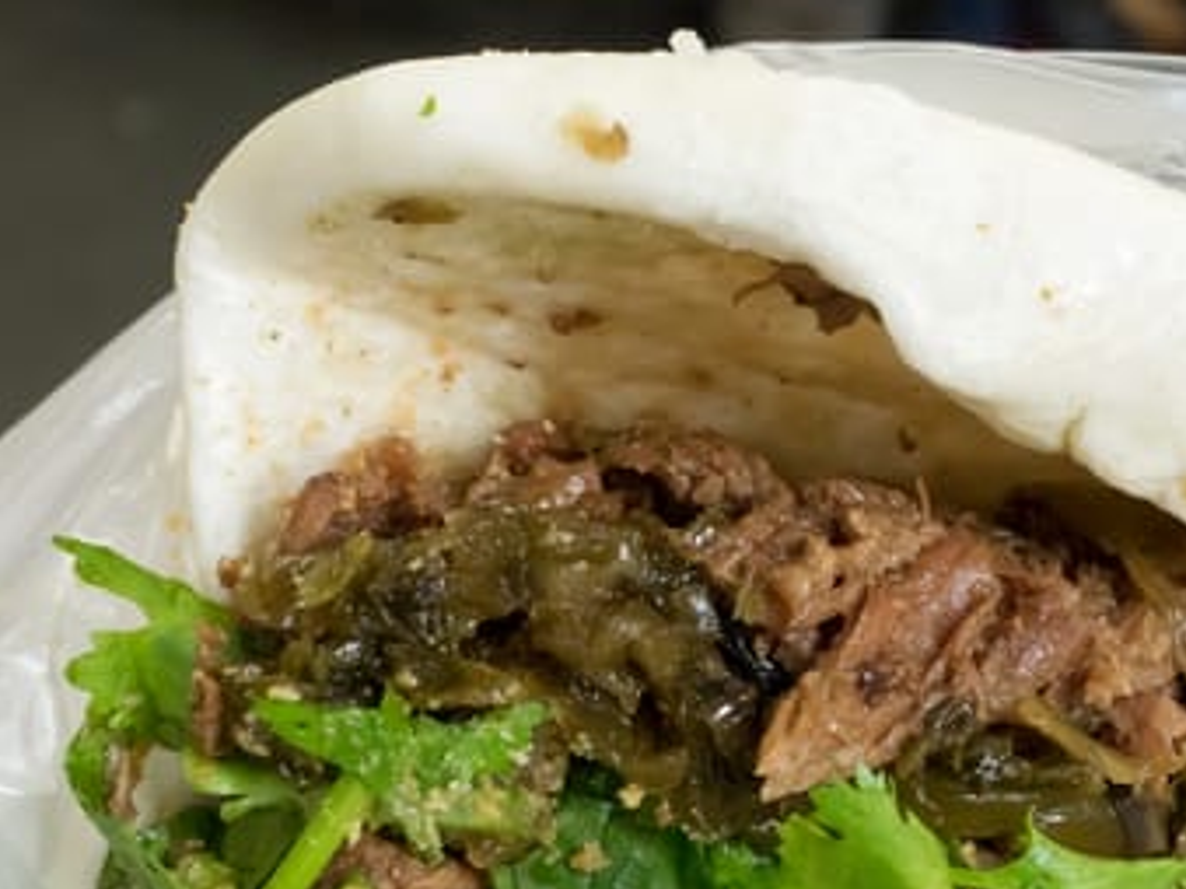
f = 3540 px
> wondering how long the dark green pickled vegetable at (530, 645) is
~42 millimetres.
